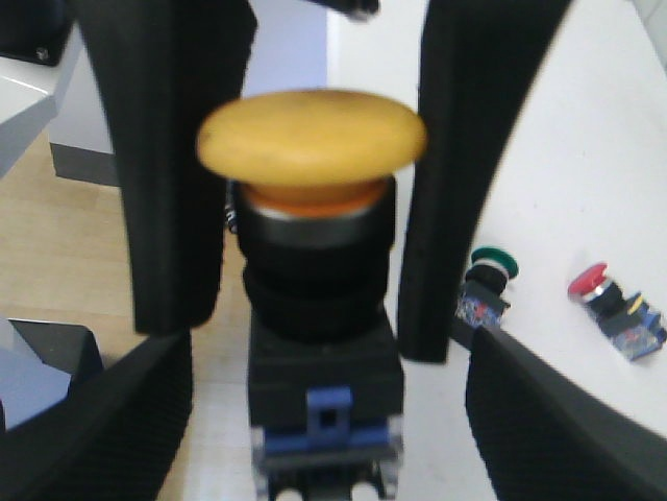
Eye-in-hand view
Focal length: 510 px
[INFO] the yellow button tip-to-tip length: 39 millimeters.
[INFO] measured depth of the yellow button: 81 millimeters.
